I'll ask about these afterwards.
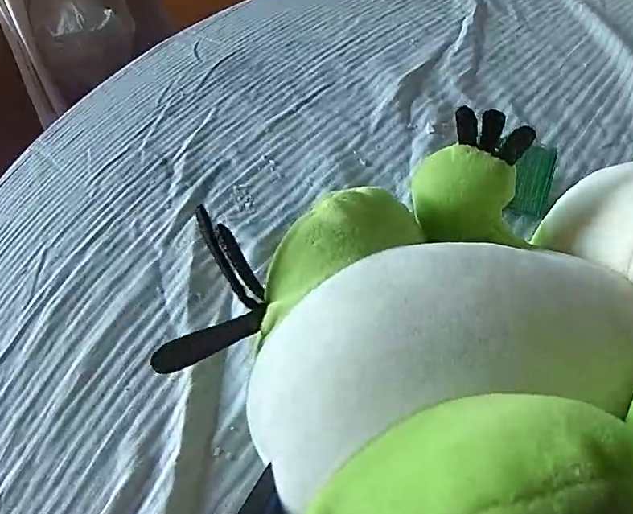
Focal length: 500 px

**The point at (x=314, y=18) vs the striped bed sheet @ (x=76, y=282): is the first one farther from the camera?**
Yes

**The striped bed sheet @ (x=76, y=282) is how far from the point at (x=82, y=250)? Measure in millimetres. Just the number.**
28

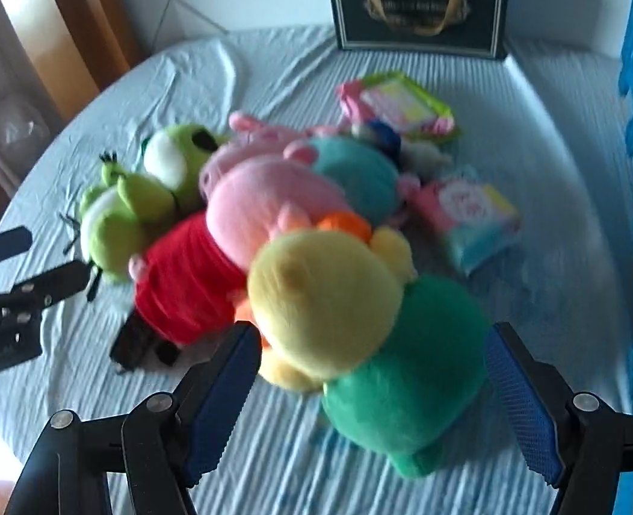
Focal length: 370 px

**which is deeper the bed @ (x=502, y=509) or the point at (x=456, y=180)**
point at (x=456, y=180)

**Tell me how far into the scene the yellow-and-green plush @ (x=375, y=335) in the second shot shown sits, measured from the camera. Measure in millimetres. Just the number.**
201

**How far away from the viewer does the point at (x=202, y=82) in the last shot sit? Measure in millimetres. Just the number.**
626

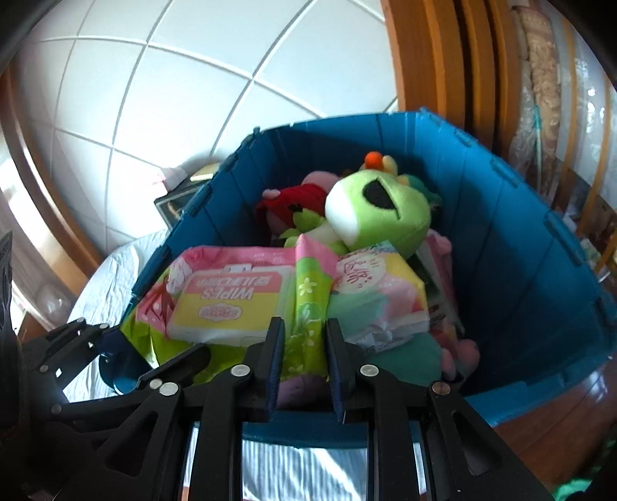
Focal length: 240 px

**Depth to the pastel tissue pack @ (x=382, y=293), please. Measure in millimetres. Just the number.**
137

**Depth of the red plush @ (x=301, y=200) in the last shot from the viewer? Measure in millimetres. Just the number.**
331

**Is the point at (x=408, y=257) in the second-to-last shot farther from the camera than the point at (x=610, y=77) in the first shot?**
No

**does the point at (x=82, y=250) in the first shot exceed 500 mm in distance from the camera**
No

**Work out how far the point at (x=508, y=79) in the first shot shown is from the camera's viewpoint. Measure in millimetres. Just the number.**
340

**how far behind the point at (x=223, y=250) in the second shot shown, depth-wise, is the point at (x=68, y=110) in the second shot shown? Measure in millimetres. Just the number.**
663

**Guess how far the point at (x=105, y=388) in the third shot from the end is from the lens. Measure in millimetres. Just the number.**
242

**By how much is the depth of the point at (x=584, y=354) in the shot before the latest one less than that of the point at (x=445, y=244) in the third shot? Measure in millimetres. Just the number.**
50

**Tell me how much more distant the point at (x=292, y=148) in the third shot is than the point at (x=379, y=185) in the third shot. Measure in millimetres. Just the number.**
327

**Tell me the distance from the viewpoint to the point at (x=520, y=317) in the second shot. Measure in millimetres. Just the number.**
287

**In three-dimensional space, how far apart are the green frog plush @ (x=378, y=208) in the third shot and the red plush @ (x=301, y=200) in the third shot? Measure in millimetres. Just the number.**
160

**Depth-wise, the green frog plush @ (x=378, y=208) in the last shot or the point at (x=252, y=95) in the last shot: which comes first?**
green frog plush @ (x=378, y=208) in the last shot

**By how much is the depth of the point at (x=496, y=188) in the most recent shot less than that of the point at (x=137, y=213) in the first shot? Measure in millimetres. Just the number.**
112

